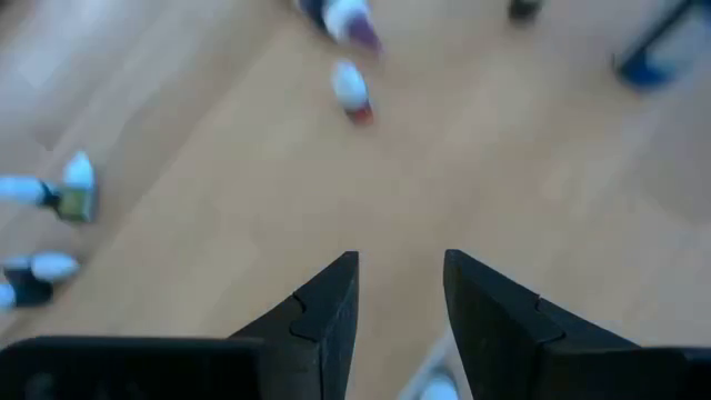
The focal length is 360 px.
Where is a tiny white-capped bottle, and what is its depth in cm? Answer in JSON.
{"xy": [347, 79], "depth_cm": 19.7}
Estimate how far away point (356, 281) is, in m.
0.092
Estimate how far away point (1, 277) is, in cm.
25.3
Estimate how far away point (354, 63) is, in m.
0.243
